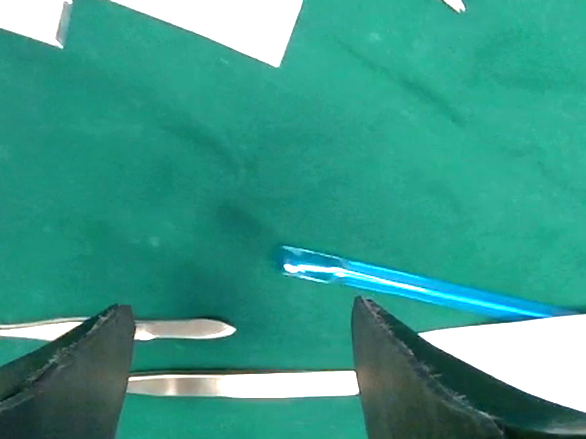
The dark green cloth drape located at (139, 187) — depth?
17.8 cm.
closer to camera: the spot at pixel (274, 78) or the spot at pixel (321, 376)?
The spot at pixel (274, 78).
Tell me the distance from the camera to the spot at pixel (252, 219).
18.8 cm.
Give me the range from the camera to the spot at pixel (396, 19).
18.2 cm.
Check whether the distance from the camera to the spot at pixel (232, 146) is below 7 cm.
No.
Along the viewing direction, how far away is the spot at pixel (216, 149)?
18.0 cm.
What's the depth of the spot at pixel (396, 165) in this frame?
19.4 cm.
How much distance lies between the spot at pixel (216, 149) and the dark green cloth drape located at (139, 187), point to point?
2.9 cm.
